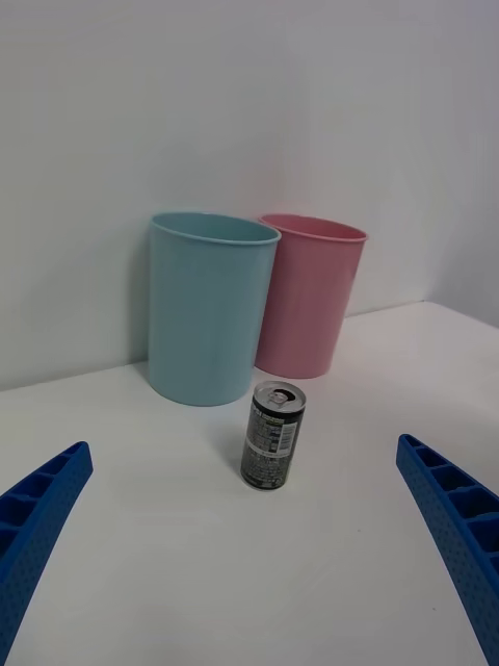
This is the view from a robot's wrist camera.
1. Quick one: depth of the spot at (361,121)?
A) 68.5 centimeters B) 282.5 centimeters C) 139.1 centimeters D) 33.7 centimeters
A
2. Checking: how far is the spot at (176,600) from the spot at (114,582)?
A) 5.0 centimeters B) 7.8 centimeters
A
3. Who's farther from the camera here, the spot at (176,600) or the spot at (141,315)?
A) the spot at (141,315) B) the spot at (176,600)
A
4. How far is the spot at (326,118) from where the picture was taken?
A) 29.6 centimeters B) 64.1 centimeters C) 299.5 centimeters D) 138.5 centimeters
B
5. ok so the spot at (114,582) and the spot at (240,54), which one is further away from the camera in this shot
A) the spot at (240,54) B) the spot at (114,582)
A
